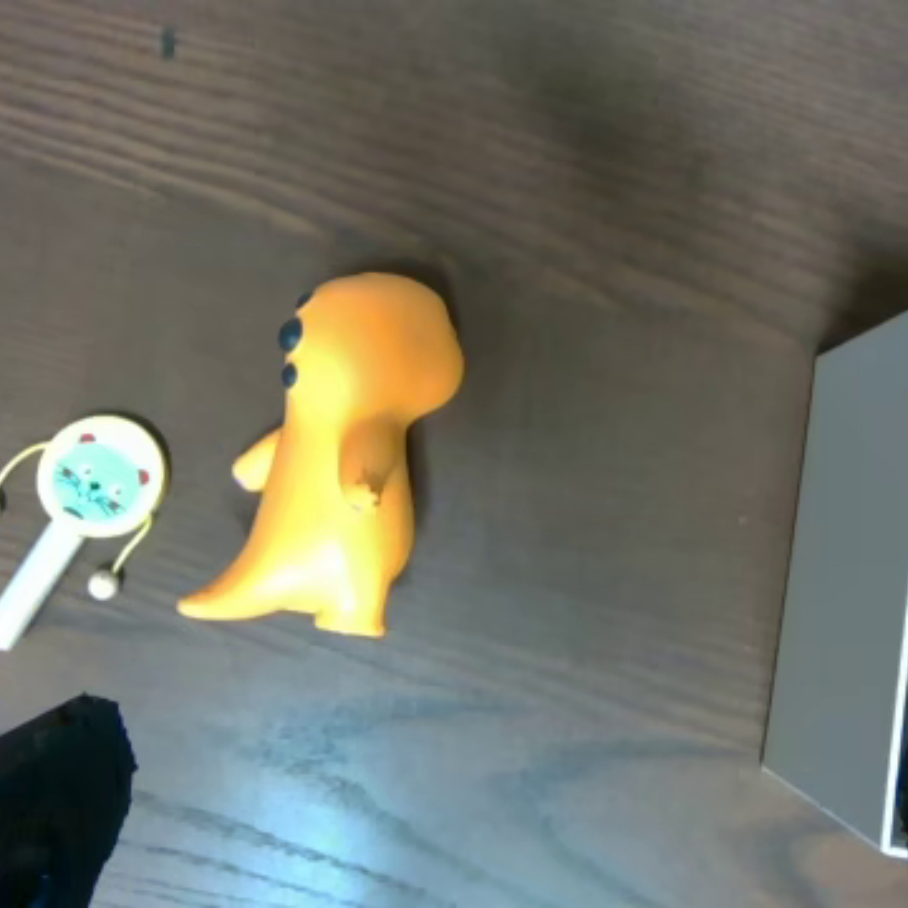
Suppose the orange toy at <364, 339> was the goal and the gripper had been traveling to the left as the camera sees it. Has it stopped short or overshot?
Stopped short.
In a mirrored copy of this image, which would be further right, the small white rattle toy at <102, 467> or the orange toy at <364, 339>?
The small white rattle toy.
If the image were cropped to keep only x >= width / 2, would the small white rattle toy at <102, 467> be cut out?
Yes.
